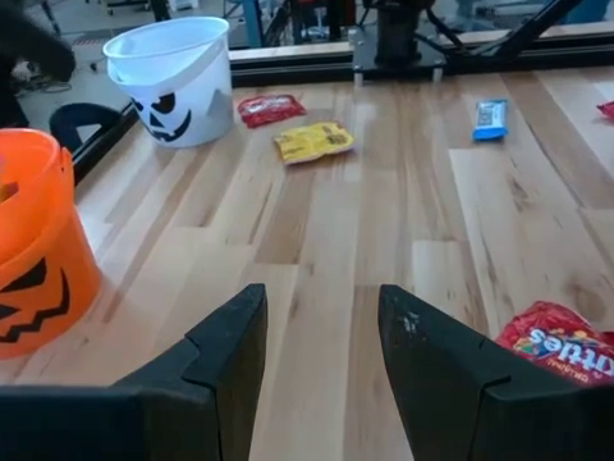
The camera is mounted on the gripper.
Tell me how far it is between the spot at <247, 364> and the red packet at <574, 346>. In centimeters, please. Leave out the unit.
23.5
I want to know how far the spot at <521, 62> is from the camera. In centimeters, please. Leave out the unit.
56.6
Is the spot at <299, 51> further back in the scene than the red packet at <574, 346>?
Yes
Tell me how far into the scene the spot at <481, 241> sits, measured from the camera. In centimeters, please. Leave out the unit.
33.2
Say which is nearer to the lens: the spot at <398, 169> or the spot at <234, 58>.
spot at <398, 169>
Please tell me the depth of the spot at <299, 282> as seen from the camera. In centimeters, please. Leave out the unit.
31.6
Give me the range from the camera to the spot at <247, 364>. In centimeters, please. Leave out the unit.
7.5
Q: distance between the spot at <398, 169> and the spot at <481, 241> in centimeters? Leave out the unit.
12.2
